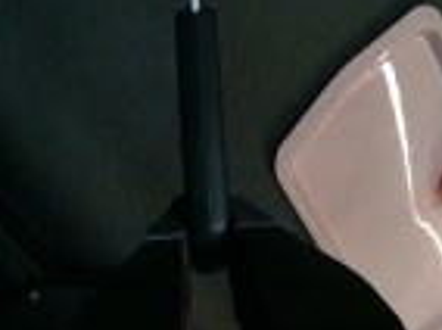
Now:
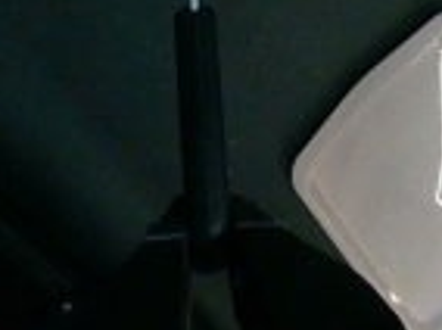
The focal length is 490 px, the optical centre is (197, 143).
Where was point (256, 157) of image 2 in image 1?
[238, 147]
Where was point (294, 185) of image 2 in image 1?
[278, 180]
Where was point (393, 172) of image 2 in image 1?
[373, 170]
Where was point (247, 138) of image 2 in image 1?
[229, 126]
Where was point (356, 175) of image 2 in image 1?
[336, 171]
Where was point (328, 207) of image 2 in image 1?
[308, 204]
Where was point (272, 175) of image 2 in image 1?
[253, 168]
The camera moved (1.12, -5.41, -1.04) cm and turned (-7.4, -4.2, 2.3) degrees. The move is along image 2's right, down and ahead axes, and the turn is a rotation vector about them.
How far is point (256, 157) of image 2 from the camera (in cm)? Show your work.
Same point in image 1: (238, 147)
Lens distortion: small
Corrected for the turn = (238, 147) rotated by (7.4, 4.2, -2.3) degrees = (274, 81)
Disparity in y = 81 - 157 = -76 px
Pixels from centre = 81 - 143 = -62 px
Depth = (focal length * move down - pixels from centre * move ahead) / disparity = (490 * (-5.41) - (-62) * (-1.04)) / (-76) = (-2650.9 - 64.48) / (-76) = -2715.38 / (-76) = 35.7 cm
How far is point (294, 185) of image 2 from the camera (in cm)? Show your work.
Same point in image 1: (278, 180)
Lens distortion: small, but non-square pixels can throw off triangulation
Depth by eye: about 36.4 cm
